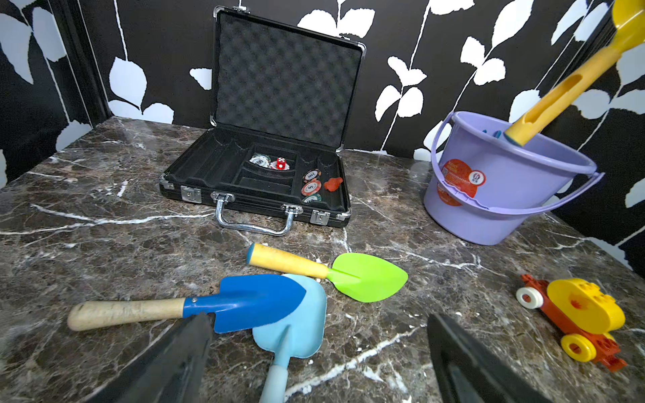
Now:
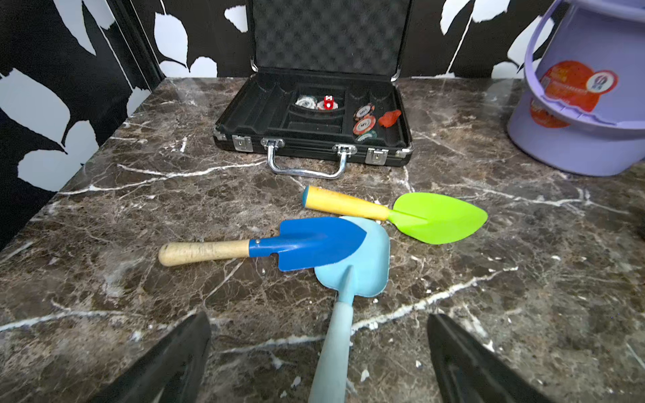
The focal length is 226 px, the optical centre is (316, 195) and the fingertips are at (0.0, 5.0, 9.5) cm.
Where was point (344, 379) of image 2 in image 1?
out of view
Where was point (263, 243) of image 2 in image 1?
[201, 302]
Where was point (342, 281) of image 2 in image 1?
[279, 342]
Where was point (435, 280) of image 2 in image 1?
[366, 338]
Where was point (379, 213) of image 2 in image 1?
[319, 271]
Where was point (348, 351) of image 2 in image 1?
out of view
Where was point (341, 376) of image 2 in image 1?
out of view
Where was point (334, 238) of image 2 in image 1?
[275, 297]
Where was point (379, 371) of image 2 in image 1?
out of view
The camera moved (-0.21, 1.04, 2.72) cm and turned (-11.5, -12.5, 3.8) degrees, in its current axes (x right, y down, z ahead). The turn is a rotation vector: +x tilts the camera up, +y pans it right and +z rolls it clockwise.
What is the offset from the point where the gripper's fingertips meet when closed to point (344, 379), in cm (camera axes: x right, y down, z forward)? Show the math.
Match in image 1: out of view, so can't triangulate
Depth ≈ 16.1 cm
Right of the camera ≈ 2.0 cm
Down from the camera ≈ 12.3 cm
From the fingertips = (right, down, depth) - fingertips = (2.0, 12.3, 16.1) - (0.0, 5.0, 9.5) = (2.0, 7.3, 6.6) cm
Is that point where the fingertips would close? no
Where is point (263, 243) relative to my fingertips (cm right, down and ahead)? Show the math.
Match in image 1: (201, 302)
Lens distortion: small
Without the rotation = (201, 302) rotated by (11.5, 12.5, -3.8) degrees = (268, 250)
Shift in y = 250 - 243 = 7 px, too small to triangulate
Depth ≈ 23.4 cm
Right of the camera ≈ -5.5 cm
Down from the camera ≈ 4.6 cm
From the fingertips = (right, down, depth) - fingertips = (-5.5, 4.6, 23.4) - (0.0, 5.0, 9.5) = (-5.5, -0.4, 13.9) cm
Is that point where the fingertips would close? no
